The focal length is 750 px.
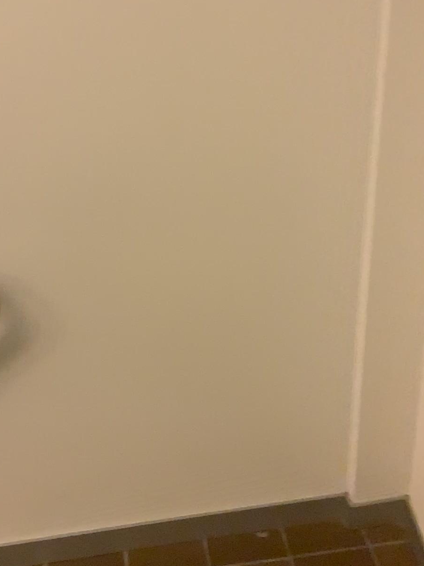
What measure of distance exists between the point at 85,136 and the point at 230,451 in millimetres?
874

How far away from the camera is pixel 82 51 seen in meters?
1.37

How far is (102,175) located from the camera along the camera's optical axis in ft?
4.88

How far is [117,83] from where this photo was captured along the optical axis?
1.40 m

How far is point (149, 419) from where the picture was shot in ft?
5.89

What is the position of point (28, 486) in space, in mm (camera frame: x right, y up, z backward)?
(-445, -495, -1838)

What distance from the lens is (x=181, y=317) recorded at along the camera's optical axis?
1.67 m

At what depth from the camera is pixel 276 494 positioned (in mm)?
1969

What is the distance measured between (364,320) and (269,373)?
0.83ft

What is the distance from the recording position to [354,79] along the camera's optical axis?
1.48 meters

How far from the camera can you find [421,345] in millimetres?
1763

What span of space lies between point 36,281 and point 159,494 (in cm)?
67

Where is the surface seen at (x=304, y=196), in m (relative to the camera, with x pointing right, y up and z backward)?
(0.19, 0.18, -1.58)

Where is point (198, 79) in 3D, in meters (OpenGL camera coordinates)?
(-0.03, 0.39, -1.42)

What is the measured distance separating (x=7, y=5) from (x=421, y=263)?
997mm

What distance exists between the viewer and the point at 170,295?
164cm

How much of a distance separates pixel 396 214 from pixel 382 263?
12cm

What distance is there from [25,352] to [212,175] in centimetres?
57
